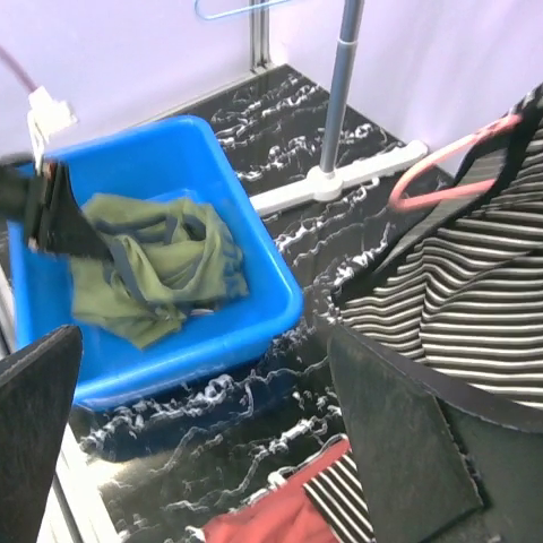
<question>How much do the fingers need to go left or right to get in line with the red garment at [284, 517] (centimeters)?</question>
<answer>right by 7.5 cm</answer>
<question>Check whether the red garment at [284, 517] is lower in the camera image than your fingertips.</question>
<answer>yes</answer>
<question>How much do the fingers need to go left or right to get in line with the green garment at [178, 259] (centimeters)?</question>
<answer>left by 3.7 cm</answer>
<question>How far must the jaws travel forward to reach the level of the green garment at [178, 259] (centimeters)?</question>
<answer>30.3 cm</answer>
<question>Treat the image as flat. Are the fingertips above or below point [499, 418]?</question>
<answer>above</answer>
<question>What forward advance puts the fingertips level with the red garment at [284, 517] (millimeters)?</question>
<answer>15 mm</answer>
